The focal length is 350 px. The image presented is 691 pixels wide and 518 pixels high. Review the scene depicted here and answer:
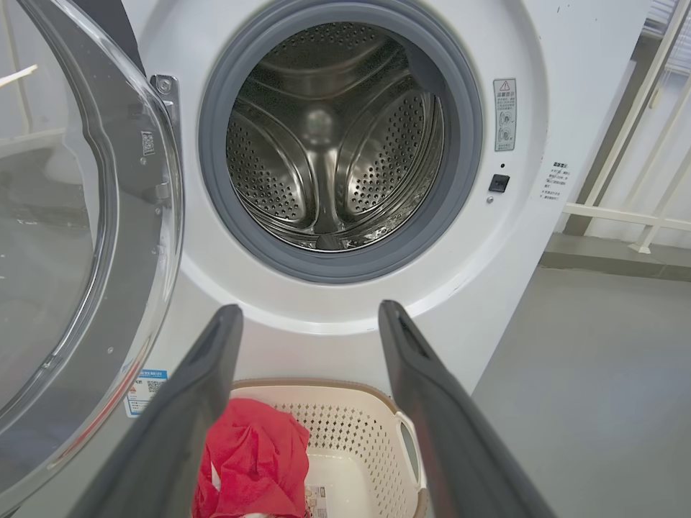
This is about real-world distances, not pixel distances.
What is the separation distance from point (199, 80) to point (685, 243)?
2012 mm

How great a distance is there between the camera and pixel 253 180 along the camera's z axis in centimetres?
68.3

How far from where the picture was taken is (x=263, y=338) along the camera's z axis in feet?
1.59

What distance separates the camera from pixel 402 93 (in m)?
0.64

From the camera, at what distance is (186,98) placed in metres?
0.34

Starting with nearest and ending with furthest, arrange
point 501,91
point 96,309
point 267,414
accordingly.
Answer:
point 96,309, point 501,91, point 267,414

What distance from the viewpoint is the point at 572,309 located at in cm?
113.2

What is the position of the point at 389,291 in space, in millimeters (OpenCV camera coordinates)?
(59, 45, 504)

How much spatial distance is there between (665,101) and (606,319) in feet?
2.61

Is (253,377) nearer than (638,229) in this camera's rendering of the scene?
Yes

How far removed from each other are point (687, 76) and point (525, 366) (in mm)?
1164

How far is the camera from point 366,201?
0.74 metres

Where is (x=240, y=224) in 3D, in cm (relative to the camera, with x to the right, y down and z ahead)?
(-12.4, -4.0, 40.8)

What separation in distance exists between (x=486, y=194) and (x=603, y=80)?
165 millimetres

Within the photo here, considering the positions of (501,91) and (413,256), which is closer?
(501,91)

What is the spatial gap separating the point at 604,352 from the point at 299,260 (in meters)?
0.90

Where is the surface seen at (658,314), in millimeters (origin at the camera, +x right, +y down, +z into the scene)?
(998, 176, 1189)

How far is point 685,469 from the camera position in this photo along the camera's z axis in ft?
2.19

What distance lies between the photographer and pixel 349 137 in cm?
68.2

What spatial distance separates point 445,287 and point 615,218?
135.1 centimetres

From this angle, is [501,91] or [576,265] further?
[576,265]

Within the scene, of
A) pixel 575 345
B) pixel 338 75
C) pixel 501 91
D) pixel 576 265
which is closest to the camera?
pixel 501 91

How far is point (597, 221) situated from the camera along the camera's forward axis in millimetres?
1487
